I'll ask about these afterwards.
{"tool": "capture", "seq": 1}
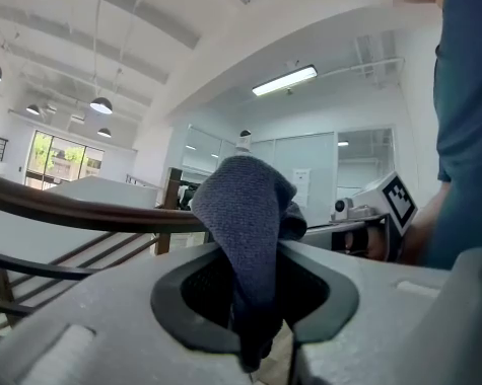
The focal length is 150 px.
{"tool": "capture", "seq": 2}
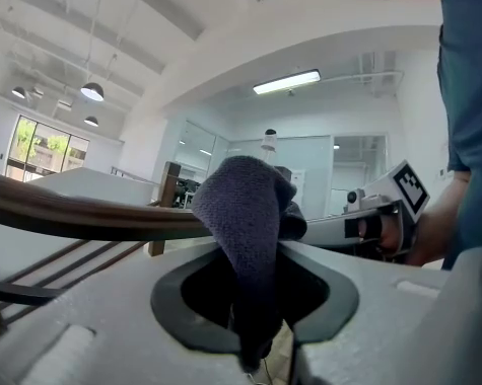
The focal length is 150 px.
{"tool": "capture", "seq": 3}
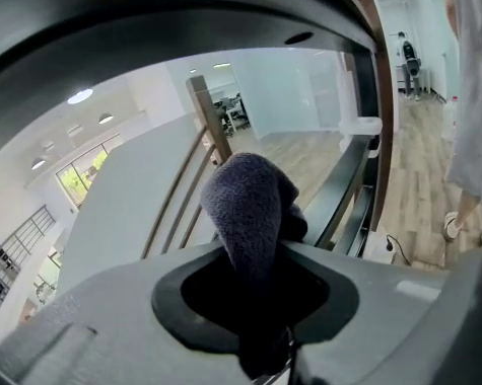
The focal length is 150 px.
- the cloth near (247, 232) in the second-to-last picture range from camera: 0.1 meters
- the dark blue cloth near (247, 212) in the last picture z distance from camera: 0.1 meters
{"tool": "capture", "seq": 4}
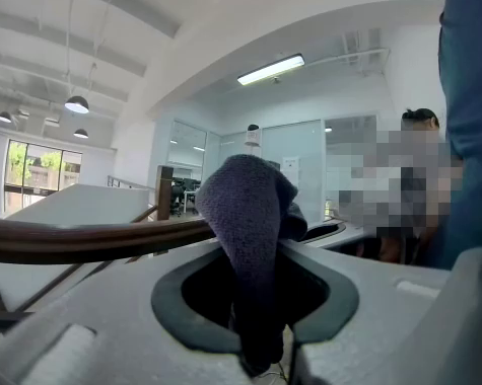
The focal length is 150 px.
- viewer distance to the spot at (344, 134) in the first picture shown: 2.1 meters
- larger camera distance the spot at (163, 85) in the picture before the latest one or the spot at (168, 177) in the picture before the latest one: the spot at (163, 85) in the picture before the latest one
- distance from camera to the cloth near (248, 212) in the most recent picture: 0.1 meters
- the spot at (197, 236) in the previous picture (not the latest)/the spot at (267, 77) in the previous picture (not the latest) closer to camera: the spot at (197, 236) in the previous picture (not the latest)
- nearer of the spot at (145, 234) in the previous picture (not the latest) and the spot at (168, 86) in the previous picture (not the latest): the spot at (145, 234) in the previous picture (not the latest)
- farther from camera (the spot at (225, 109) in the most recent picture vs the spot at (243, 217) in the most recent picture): the spot at (225, 109) in the most recent picture
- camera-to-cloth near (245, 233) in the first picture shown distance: 0.1 meters
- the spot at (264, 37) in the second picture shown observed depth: 1.0 meters
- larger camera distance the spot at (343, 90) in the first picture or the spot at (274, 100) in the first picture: the spot at (274, 100) in the first picture
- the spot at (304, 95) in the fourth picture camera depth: 2.4 meters
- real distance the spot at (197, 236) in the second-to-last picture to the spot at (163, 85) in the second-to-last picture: 2.4 meters
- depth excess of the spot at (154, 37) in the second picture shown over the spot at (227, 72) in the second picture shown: 0.7 meters
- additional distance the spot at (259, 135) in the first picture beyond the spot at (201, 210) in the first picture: 3.2 meters
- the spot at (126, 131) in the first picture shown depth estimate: 5.0 meters
